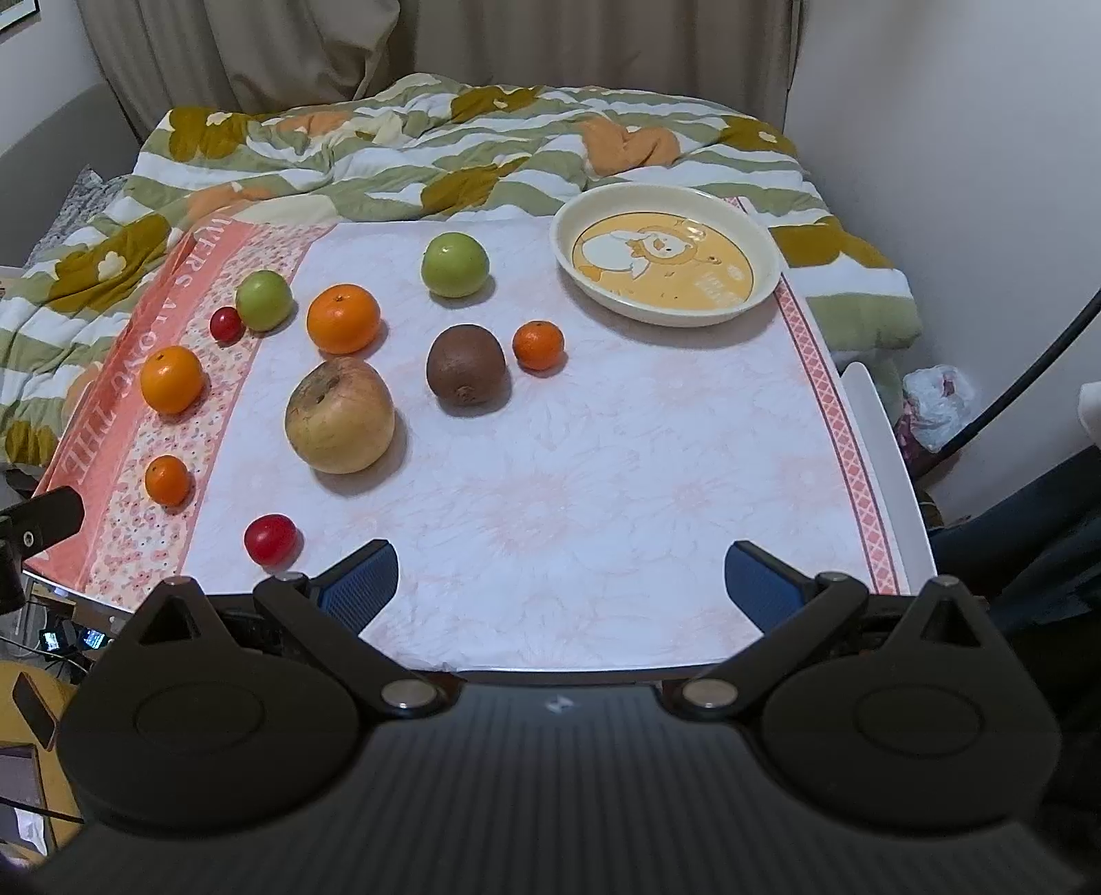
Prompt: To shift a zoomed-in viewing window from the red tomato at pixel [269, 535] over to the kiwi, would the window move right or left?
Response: right

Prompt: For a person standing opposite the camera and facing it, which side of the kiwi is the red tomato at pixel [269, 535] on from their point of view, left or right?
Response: right

